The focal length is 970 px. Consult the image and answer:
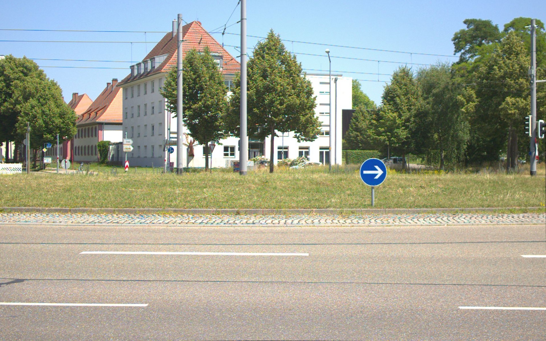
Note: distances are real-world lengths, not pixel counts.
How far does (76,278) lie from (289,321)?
357 cm

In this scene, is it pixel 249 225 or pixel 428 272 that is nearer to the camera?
pixel 428 272

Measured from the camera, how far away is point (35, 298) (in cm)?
956

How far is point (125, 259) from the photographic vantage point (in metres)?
12.7

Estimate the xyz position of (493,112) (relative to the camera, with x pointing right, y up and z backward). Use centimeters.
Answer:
(1797, 440, -7864)

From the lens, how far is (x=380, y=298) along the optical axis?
9.74 m

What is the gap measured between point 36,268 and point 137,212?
7746 mm

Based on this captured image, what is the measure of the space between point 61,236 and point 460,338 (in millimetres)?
9333

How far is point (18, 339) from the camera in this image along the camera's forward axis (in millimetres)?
7754

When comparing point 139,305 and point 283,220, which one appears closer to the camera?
point 139,305

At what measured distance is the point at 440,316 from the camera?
8.70 meters

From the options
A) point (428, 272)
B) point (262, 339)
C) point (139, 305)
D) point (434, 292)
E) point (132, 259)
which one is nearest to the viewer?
point (262, 339)

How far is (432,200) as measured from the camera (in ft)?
69.7

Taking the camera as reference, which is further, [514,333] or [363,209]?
[363,209]

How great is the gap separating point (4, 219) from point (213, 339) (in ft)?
38.3

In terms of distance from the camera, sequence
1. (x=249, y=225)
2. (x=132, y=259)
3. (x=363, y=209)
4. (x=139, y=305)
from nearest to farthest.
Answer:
(x=139, y=305)
(x=132, y=259)
(x=249, y=225)
(x=363, y=209)

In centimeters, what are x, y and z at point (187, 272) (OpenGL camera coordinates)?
(-99, -124, -1153)

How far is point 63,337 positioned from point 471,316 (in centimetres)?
354

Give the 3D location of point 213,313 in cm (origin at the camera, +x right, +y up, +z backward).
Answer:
(-52, -133, -889)

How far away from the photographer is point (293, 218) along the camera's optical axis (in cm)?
1868

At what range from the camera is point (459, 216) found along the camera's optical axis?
754 inches

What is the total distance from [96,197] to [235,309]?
13746 mm

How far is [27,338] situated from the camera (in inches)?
305
